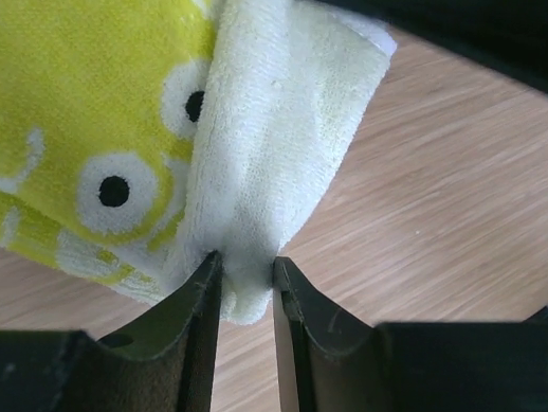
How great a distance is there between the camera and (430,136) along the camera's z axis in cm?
19.5

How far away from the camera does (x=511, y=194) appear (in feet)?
0.827

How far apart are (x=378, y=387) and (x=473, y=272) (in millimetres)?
256

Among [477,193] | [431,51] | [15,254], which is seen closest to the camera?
[15,254]

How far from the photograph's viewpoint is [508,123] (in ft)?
0.730

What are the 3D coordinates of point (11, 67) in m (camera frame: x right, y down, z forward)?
(-0.065, -0.034, 0.099)

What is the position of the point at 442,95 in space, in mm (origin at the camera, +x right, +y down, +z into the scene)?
(75, -49, 189)

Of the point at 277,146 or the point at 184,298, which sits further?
the point at 277,146

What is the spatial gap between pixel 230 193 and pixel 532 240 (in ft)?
0.822

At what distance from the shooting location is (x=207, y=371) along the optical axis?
0.328ft

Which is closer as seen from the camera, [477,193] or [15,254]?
[15,254]

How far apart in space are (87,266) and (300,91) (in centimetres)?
8.6

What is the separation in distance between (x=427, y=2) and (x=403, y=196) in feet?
0.371

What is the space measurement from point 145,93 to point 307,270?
109 mm

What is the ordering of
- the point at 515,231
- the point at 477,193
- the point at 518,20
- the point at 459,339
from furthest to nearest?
the point at 515,231, the point at 477,193, the point at 518,20, the point at 459,339

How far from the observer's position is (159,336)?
75 millimetres

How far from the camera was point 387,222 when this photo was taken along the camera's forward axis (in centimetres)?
20.5

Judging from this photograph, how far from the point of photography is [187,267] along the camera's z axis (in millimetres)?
137

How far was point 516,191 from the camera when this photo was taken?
25.4 cm

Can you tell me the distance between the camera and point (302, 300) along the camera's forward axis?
0.098 metres

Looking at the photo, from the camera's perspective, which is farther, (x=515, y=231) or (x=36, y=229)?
(x=515, y=231)

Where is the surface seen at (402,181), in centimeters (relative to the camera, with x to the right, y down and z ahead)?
(6.1, -1.1, 19.9)

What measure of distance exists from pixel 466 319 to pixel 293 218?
0.203 metres
